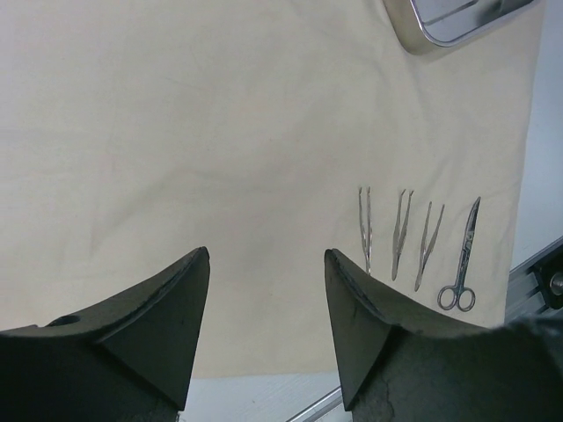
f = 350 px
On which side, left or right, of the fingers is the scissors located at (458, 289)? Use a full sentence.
From the hand's current position, the scissors located at (458, 289) is to the right.
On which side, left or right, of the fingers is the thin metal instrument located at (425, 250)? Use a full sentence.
From the hand's current position, the thin metal instrument located at (425, 250) is to the right.
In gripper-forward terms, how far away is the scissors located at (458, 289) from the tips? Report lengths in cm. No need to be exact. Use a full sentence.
For the fingertips to be even with the scissors located at (458, 289), the arm must advance 11 cm.
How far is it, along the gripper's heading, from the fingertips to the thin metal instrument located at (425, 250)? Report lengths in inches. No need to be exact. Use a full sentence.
Only counting the approach direction, the thin metal instrument located at (425, 250) is forward of the fingertip plane by 5 in.
